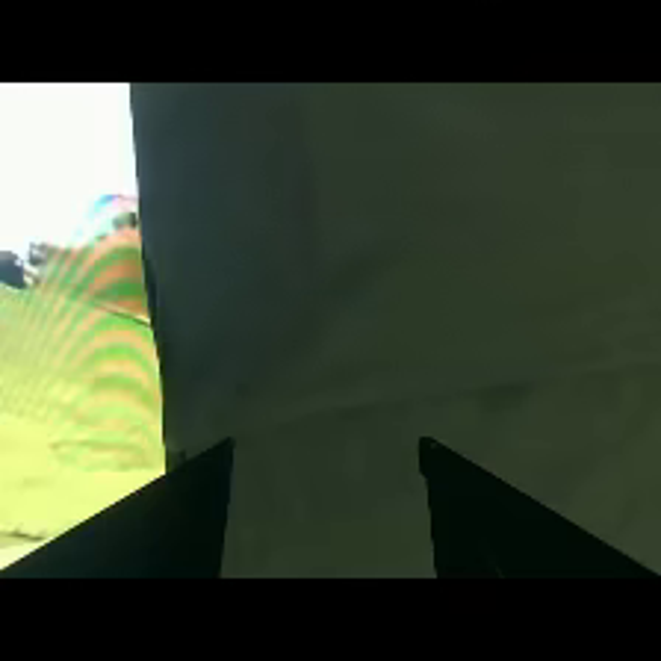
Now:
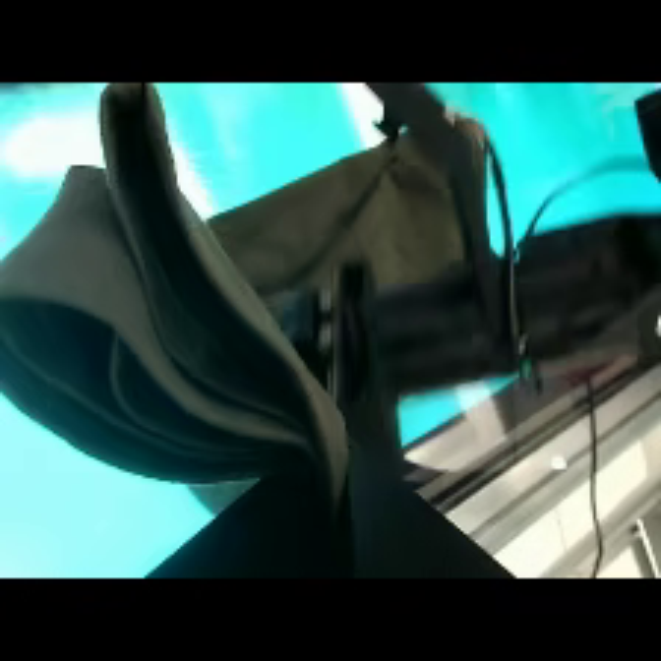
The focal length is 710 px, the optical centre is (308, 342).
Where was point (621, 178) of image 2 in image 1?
out of view
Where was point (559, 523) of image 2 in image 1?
out of view
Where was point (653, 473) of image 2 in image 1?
out of view
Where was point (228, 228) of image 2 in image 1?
out of view
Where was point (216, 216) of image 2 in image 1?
out of view
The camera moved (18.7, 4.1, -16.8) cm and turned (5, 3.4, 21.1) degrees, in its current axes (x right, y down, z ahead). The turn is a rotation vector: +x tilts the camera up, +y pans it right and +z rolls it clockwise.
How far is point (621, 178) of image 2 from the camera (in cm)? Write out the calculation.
Same point in image 1: out of view, so can't triangulate
Depth ≈ 71.9 cm
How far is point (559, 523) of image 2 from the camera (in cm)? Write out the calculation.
Same point in image 1: out of view, so can't triangulate
Depth ≈ 59.2 cm
